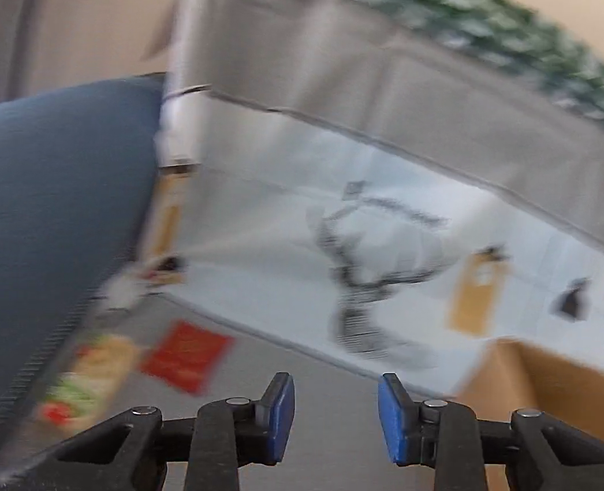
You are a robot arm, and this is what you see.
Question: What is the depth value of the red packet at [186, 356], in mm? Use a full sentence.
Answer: The range from the camera to the red packet at [186, 356] is 359 millimeters.

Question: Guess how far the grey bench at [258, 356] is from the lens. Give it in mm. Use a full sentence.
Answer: Relative to the camera, the grey bench at [258, 356] sits at a depth of 399 millimeters.

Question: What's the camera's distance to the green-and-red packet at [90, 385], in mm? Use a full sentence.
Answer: Measured from the camera, the green-and-red packet at [90, 385] is 274 millimeters away.

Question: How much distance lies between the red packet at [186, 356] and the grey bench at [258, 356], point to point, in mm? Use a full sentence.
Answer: The direct distance between the red packet at [186, 356] and the grey bench at [258, 356] works out to 73 millimeters.

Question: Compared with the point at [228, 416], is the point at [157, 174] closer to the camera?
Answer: Nope.

